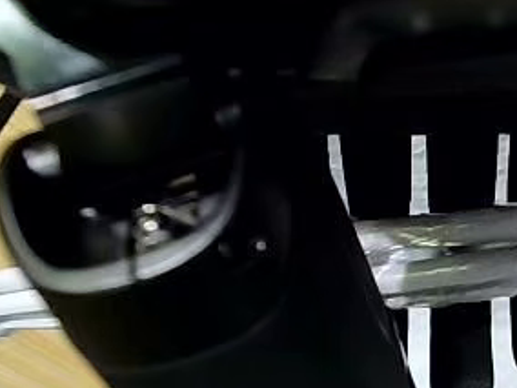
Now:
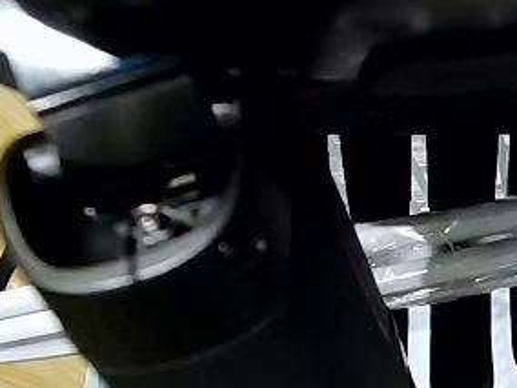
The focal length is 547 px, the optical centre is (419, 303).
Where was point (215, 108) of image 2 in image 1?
on the gripper
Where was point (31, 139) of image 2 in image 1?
on the gripper
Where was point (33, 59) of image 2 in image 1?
on the gripper
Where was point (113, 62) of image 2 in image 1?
on the gripper
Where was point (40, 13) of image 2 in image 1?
on the gripper
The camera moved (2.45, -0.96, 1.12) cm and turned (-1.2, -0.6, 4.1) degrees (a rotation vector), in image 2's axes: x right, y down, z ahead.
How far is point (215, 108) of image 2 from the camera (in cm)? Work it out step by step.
Same point in image 1: it moves with the camera, so can't triangulate
Depth ≈ 5.3 cm
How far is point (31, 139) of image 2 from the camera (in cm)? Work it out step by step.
Same point in image 1: it moves with the camera, so can't triangulate
Depth ≈ 5.7 cm
